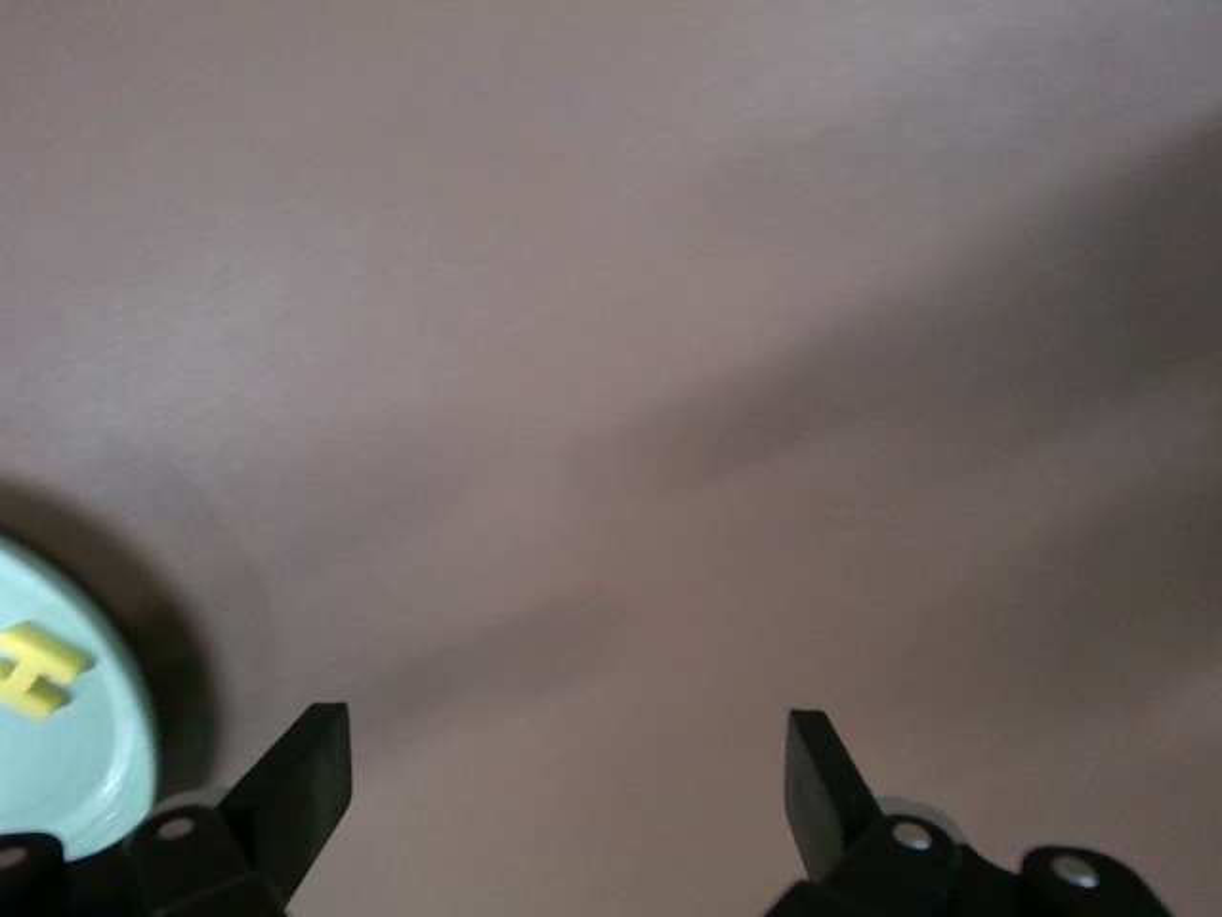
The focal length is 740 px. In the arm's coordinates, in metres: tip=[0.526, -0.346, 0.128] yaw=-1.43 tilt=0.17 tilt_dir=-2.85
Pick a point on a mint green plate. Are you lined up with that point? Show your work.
Mint green plate: pixel (79, 768)
Spot straight below the gripper: (581, 539)
Error right in the image ≈ -0.214 m
Error up in the image ≈ -0.094 m
Image right, in the arm's axes = (cos(yaw), sin(yaw)) = (cos(-1.43), sin(-1.43)) = (0.140, -0.990)
Image up, in the arm's axes = (-sin(yaw), cos(yaw)) = (0.990, 0.140)
Move = error right * image right + error up * image up = -0.214 * (0.140, -0.990) + (-0.094) * (0.990, 0.140) = (-0.123, 0.199) m
Target = tip + move = (0.526, -0.346) + (-0.123, 0.199) = (0.403, -0.147) m
Distance to move = sqrt((-0.123)^2 + 0.199^2) = 0.234 m
Lined up (within 0.02 m)? 0.234 >= 0.02, so no
